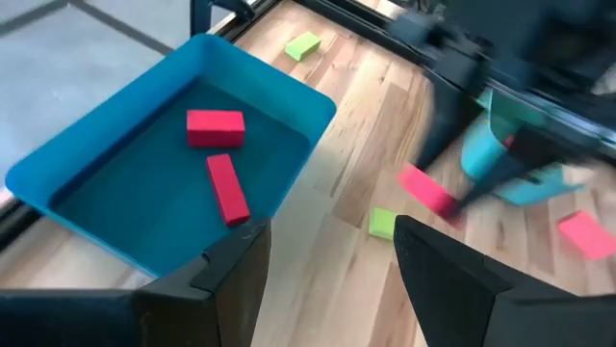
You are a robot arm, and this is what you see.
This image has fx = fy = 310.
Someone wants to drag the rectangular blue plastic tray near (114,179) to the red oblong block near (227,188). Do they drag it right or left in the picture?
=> right
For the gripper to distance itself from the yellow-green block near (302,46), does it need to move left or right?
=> right
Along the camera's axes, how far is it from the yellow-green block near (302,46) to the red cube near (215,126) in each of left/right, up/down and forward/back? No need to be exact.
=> left: 91 mm, down: 149 mm, back: 151 mm
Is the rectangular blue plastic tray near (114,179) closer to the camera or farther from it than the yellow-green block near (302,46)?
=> closer
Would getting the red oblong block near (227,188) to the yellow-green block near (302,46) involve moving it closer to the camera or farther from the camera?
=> farther
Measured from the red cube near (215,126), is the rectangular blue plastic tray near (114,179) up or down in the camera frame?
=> down
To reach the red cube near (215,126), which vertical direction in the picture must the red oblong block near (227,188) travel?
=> up
